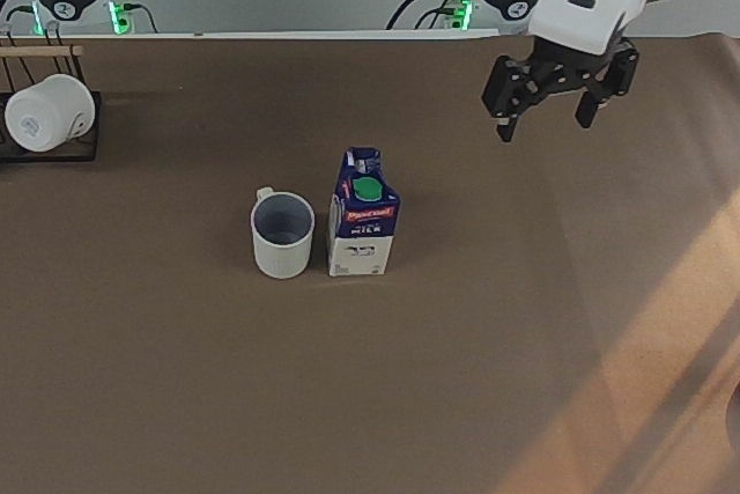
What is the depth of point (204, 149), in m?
1.102
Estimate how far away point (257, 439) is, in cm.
84.7
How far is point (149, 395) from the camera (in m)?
0.877
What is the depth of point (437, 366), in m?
0.906
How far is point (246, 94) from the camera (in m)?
1.173
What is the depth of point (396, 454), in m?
0.842
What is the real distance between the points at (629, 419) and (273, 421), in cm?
43.7
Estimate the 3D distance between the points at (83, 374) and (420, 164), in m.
0.569
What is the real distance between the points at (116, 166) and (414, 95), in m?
0.495
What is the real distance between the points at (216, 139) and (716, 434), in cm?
77.8
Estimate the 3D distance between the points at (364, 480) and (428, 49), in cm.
72.9
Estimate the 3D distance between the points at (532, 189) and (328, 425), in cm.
47.2
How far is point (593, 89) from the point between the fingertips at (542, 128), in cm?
7.3
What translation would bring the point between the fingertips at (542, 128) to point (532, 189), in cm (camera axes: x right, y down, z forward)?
9.1, 7.1, 30.6
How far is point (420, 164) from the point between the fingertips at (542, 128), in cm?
34.5
